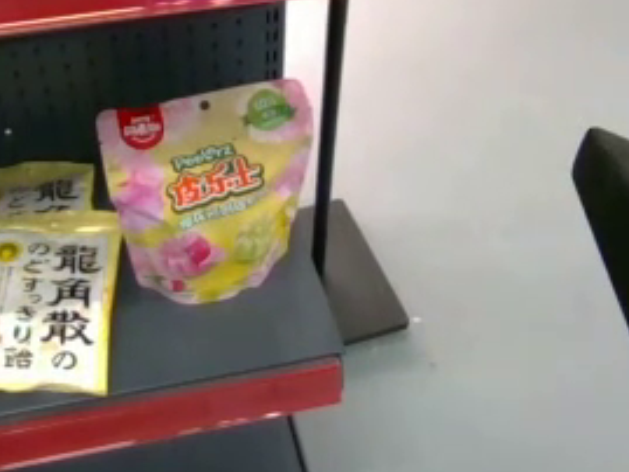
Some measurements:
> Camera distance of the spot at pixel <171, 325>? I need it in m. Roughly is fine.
0.70 meters
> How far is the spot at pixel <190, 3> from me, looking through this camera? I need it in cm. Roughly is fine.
35 centimeters
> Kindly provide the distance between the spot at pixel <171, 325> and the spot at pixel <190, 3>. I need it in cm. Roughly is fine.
40 centimeters
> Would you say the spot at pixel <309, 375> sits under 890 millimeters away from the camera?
yes
